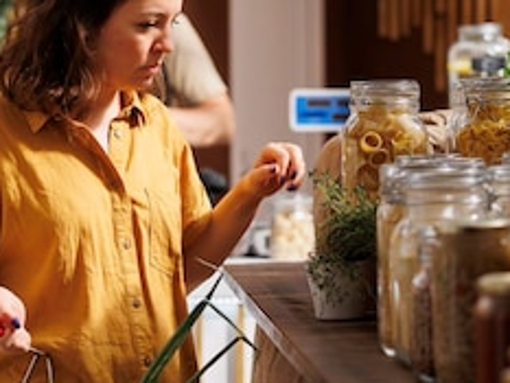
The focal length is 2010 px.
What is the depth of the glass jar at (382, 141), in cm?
273.6
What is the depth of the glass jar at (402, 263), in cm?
210.7
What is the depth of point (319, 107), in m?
6.285
